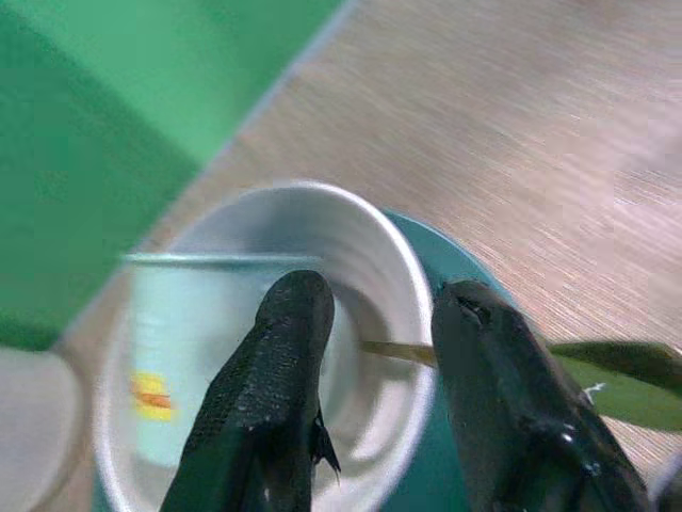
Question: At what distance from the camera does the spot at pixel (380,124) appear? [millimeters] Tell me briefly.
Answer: The depth of the spot at pixel (380,124) is 302 mm.

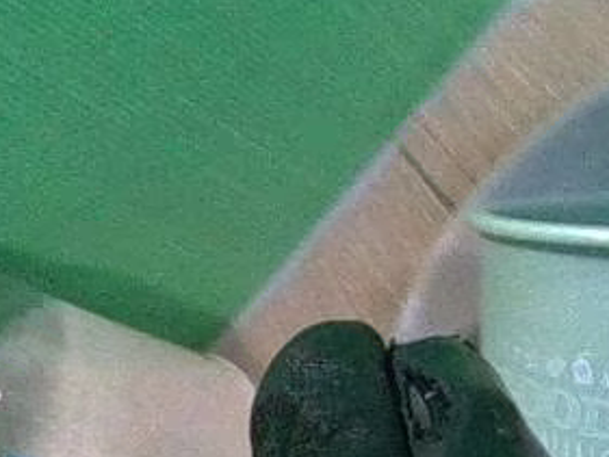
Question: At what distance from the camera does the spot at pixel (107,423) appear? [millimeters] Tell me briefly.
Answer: The depth of the spot at pixel (107,423) is 269 mm.

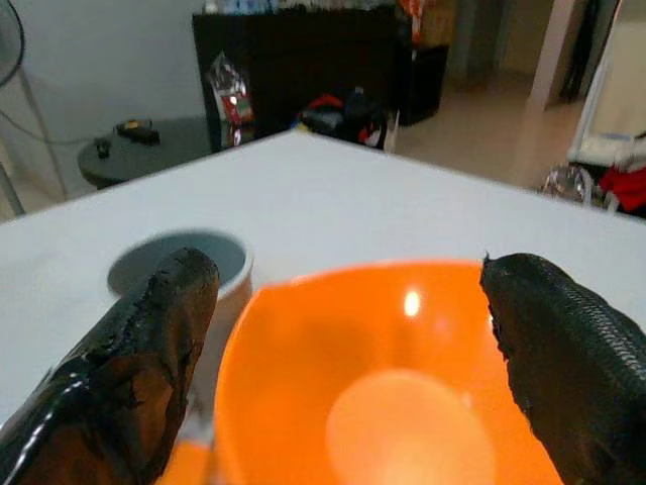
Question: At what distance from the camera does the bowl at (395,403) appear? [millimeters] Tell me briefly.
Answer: The depth of the bowl at (395,403) is 244 mm.

